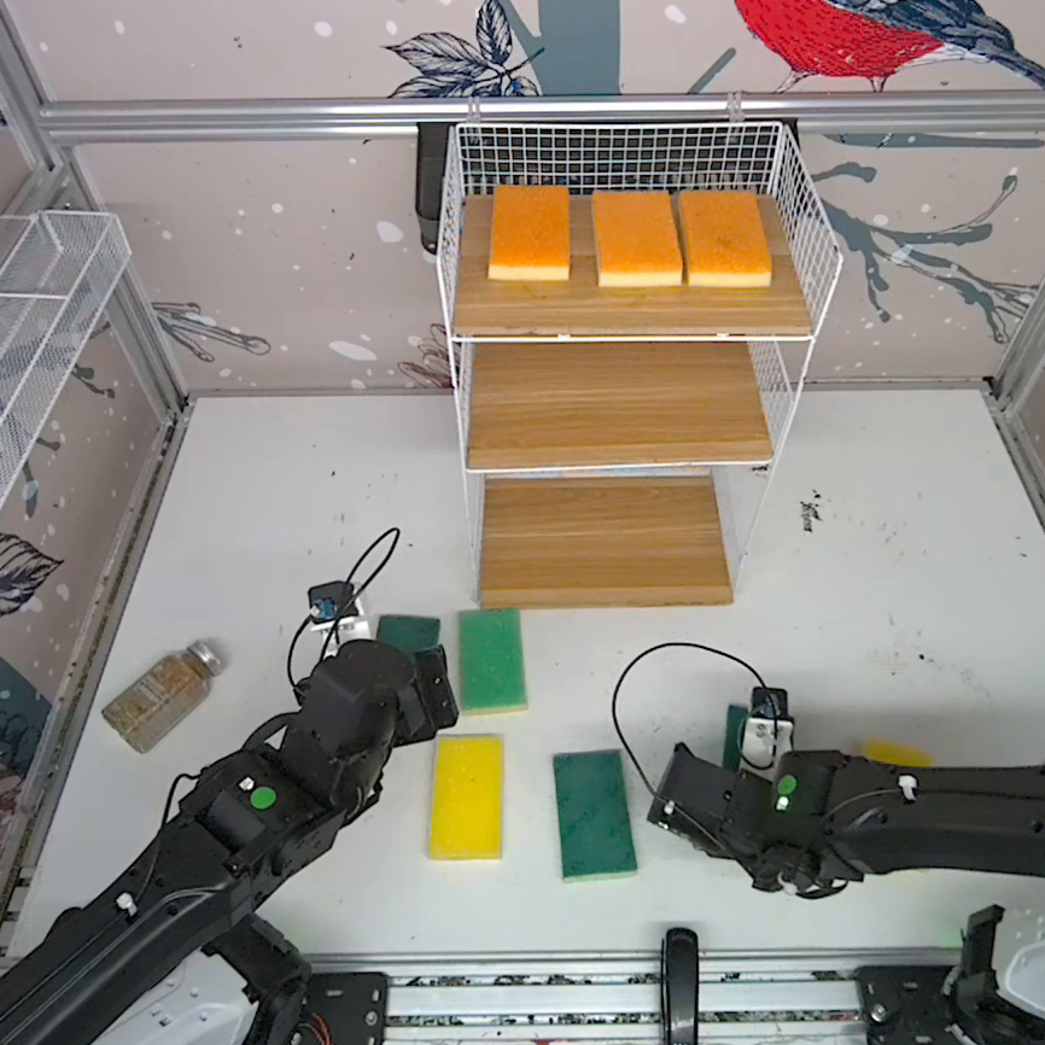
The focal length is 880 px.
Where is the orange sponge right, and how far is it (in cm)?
(725, 243), 74.7 cm
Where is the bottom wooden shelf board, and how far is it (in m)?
(547, 543), 1.060 m
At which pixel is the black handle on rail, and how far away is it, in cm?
(678, 953), 75.0 cm
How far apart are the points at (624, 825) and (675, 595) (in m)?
0.264
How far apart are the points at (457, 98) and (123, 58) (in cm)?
34.7
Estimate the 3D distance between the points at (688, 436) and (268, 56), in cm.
59.1
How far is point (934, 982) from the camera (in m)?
0.757
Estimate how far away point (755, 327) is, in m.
0.710
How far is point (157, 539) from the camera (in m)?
1.094
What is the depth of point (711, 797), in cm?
66.1
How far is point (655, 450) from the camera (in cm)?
83.7
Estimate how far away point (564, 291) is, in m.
0.739
